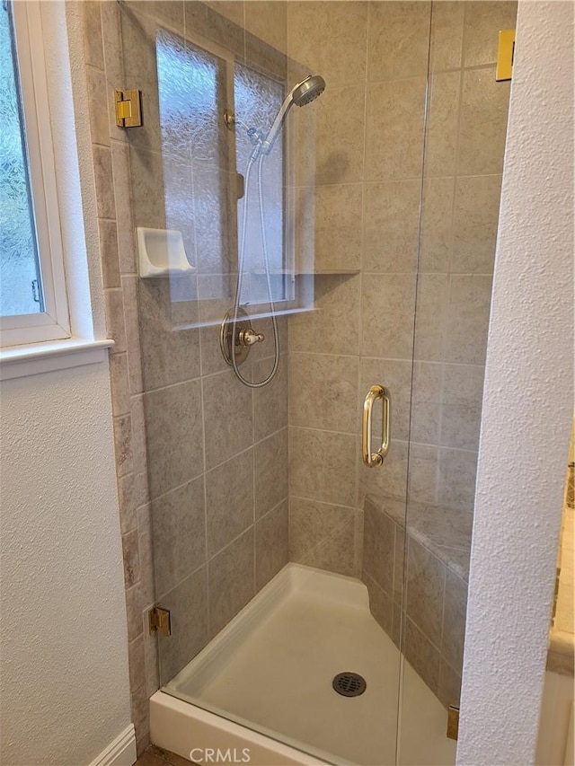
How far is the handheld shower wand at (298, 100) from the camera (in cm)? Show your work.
Edges: (323, 78), (261, 146)
Actual size ~ 30.5 cm
Apparent size = sqrt((323 - 261)**2 + (146 - 78)**2) = 92 px
Focal length ~ 540 px
Distance from the camera = focal length * actual size / apparent size = 540 * 30.5 / 92 = 179.0 cm
